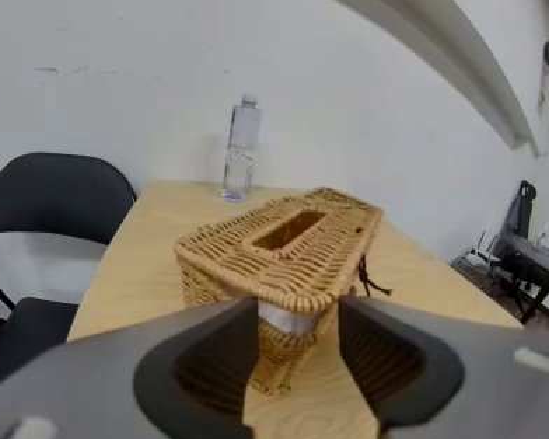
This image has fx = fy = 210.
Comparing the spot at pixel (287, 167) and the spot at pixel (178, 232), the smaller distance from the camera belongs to the spot at pixel (178, 232).
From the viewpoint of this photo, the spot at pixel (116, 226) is 41.9 cm away.
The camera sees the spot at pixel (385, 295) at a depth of 27.8 cm.
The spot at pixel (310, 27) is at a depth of 41.5 cm.
